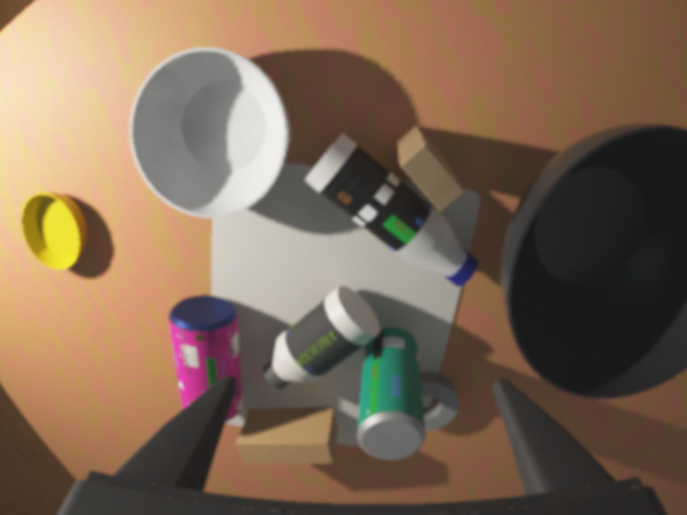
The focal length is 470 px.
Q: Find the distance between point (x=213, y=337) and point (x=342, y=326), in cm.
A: Around 11.8 cm.
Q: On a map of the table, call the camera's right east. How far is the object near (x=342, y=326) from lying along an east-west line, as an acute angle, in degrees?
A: Around 44°.
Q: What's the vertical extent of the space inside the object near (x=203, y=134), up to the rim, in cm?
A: Around 4.6 cm.
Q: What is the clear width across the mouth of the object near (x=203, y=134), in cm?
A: Around 13.3 cm.
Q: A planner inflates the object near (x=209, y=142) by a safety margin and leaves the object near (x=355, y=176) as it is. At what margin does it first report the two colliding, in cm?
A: Around 2.1 cm.
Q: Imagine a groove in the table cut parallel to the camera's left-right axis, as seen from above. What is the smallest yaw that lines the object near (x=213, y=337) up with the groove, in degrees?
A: Around 86°.
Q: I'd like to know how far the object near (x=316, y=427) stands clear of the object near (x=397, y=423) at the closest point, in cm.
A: Around 7.5 cm.
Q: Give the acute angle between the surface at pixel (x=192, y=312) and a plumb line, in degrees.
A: Around 0°.
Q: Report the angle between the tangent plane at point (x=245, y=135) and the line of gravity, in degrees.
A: Around 90°.
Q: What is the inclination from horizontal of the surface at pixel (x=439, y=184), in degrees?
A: Around 0°.
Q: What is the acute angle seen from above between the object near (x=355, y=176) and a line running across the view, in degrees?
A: Around 38°.
